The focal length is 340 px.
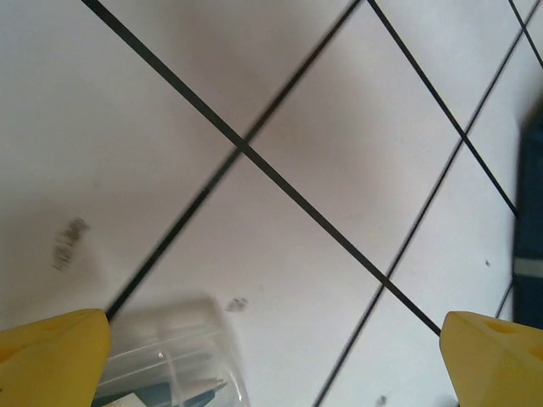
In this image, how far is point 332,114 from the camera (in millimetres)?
151

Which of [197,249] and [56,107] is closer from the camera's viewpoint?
[56,107]

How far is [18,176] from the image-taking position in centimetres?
9.9

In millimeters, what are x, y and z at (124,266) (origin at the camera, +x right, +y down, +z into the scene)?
(-49, 21, 113)

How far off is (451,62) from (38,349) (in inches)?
8.78

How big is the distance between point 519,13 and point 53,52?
0.889 ft

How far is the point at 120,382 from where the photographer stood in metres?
0.113

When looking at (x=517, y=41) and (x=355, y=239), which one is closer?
(x=355, y=239)

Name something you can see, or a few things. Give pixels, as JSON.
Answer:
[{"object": "clear plastic pen case", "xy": [181, 351]}]

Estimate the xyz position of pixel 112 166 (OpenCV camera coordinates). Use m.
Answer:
(-0.052, -0.013, 0.111)

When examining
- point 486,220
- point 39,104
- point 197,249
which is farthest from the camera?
point 486,220

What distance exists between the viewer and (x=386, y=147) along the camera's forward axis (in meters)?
0.167

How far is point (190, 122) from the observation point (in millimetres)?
122

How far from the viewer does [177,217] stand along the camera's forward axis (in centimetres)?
12.1

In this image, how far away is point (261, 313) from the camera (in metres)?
0.137

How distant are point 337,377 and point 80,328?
0.388 feet

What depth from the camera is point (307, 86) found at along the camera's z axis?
0.476 feet

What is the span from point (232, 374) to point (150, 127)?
0.098 meters
